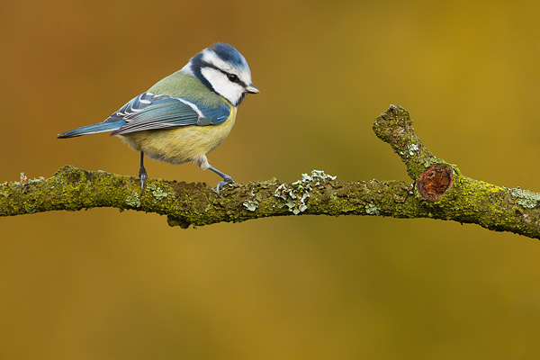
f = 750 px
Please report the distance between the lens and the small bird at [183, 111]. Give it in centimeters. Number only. 39.1
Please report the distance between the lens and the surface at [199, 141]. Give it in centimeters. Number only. 39.1
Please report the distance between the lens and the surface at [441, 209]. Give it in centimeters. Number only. 33.0
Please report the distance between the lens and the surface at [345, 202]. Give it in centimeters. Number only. 33.8
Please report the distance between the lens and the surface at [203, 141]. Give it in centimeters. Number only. 39.2
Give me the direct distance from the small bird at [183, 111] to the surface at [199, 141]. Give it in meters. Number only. 0.018
